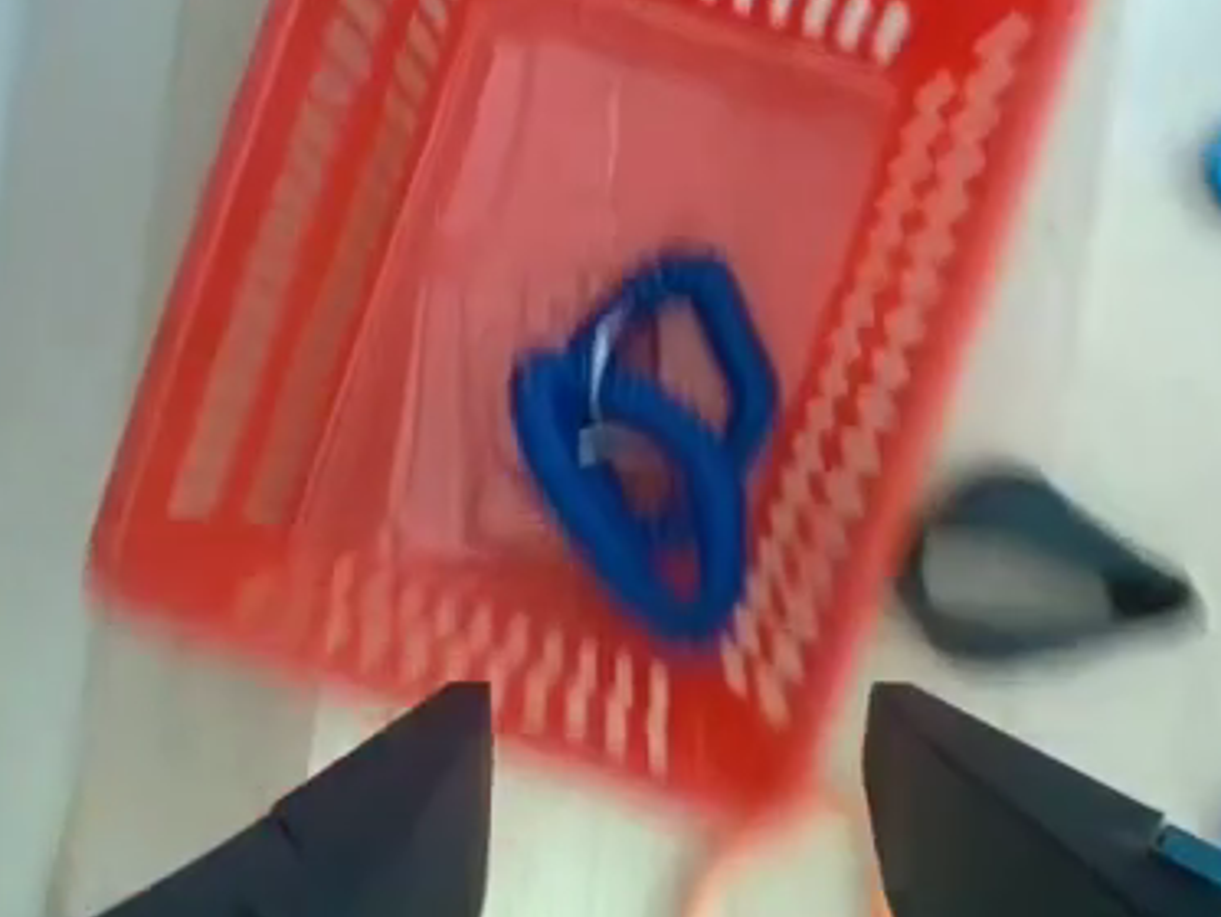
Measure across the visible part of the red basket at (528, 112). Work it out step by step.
Real size ≈ 11.4 cm
Opposite edges: (220, 150), (943, 393)
Apparent size = sqrt((943 - 220)^2 + (393 - 150)^2) = 763 px
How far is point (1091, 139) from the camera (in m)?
0.209
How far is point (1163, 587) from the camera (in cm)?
19.4
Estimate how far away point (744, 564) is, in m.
0.197
